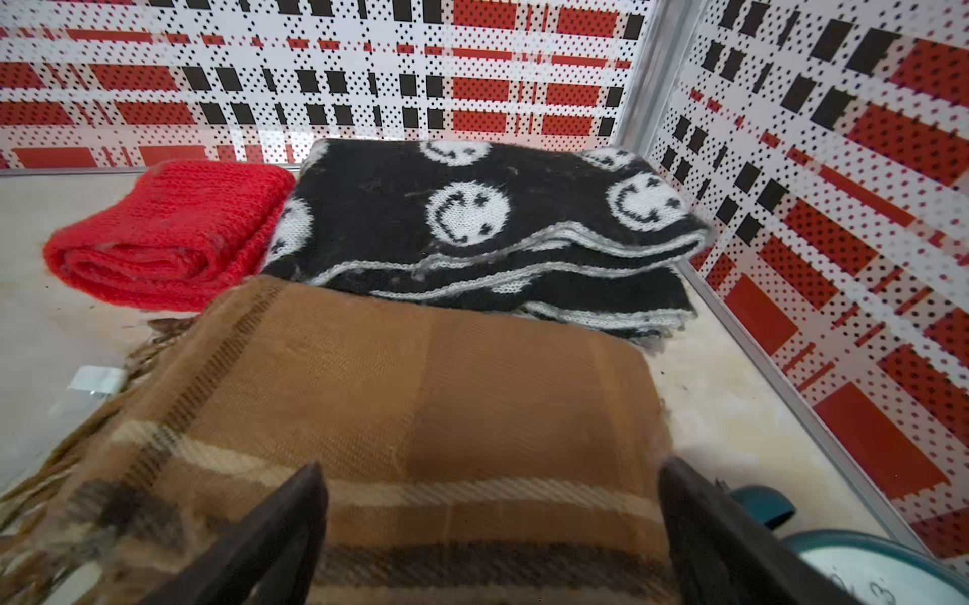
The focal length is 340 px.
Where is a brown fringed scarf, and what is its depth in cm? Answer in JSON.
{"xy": [482, 429], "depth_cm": 14.8}
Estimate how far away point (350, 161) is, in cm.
27.6
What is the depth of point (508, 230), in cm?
23.5
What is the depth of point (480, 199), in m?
0.261
